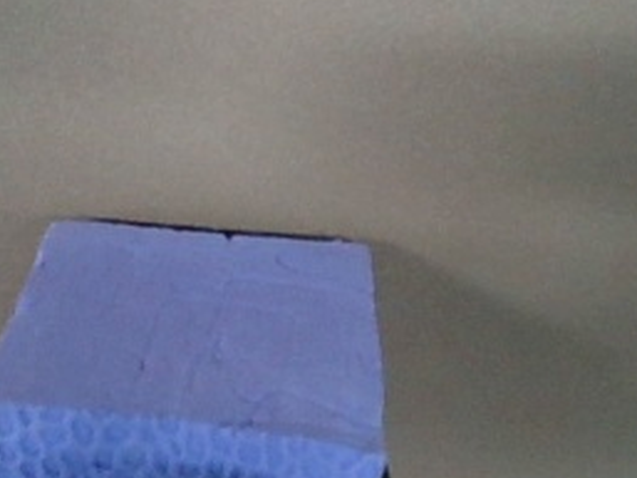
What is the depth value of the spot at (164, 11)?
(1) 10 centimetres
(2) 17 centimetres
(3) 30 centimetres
2
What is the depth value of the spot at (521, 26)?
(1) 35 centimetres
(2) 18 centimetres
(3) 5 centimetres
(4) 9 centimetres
2
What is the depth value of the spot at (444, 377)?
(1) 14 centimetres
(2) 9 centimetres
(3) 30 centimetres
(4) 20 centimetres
4
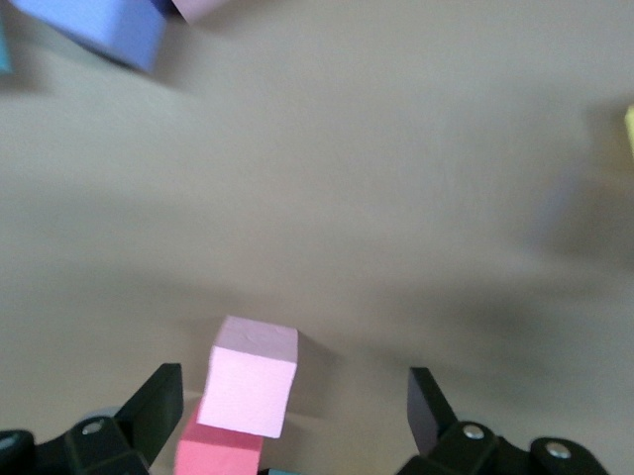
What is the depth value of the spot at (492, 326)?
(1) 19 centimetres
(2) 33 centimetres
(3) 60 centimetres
2
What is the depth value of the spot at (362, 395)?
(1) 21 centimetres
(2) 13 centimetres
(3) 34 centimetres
3
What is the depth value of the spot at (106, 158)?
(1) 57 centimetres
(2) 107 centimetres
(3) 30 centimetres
3
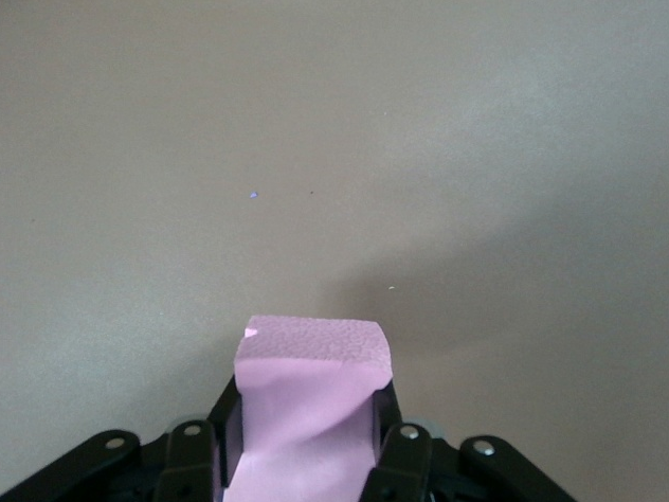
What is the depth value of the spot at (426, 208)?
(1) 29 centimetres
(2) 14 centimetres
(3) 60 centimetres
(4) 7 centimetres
1
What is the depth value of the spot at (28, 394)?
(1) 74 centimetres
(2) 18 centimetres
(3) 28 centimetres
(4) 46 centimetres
3
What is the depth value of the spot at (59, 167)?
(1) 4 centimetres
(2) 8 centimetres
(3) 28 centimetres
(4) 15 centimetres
3
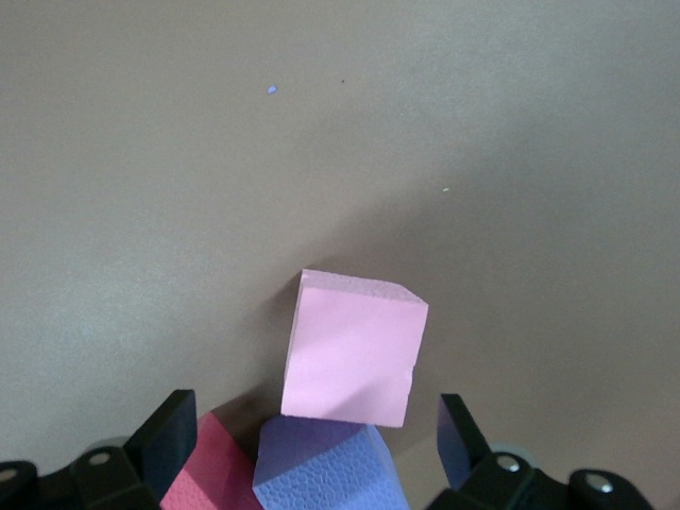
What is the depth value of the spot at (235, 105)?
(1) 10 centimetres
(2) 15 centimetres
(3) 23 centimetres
3
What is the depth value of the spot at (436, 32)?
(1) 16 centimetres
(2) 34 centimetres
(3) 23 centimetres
3
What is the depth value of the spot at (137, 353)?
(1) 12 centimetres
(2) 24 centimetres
2
